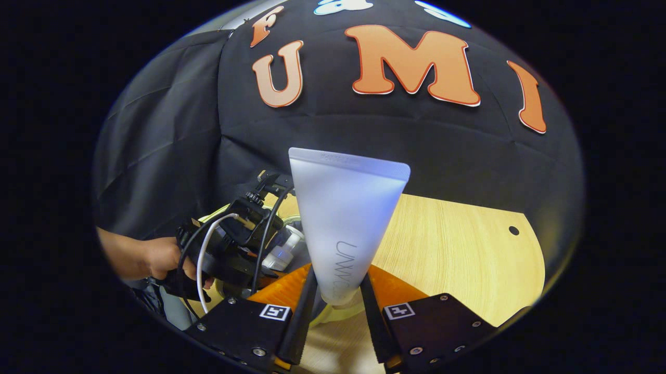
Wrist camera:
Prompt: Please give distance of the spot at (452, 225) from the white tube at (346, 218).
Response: Just about 482 millimetres.

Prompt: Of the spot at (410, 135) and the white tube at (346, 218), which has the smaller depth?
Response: The white tube at (346, 218), I think.

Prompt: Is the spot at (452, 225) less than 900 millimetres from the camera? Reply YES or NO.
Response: YES

